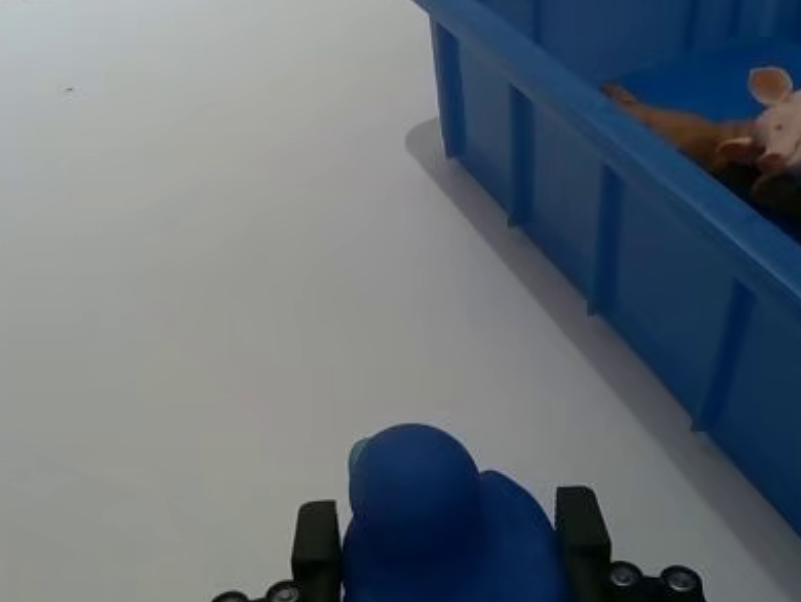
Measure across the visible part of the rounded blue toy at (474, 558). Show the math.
True span ~ 4.3 cm
Edges: (344, 558), (561, 558)
Span in the image = 561 - 344 = 217 px
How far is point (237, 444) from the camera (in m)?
0.213
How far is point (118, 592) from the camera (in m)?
0.186
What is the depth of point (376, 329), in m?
0.238
